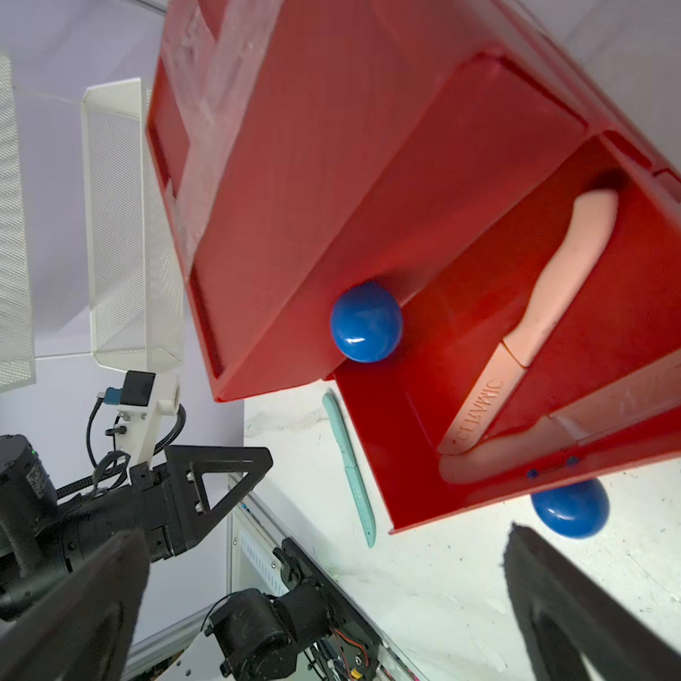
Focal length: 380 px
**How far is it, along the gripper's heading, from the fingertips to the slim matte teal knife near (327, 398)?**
347 millimetres.

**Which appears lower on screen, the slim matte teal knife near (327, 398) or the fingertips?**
In the picture, the fingertips appear lower than the slim matte teal knife near (327, 398).

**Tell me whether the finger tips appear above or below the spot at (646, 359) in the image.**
The finger tips appear below the spot at (646, 359) in the image.

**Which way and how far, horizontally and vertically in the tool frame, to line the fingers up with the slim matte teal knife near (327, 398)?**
The alignment correction needed for the slim matte teal knife near (327, 398) in the gripper's own frame is 8 millimetres right and 205 millimetres down.

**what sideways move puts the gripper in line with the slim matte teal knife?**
Roughly 8 millimetres right for the slim matte teal knife.

